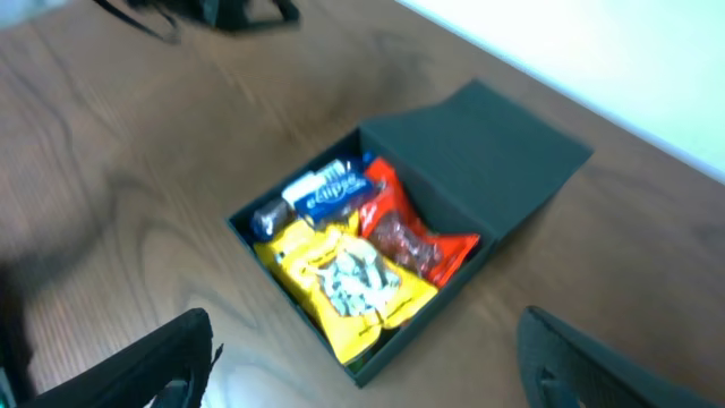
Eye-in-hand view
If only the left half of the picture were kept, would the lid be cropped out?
Yes.
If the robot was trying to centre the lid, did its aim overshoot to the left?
Yes.
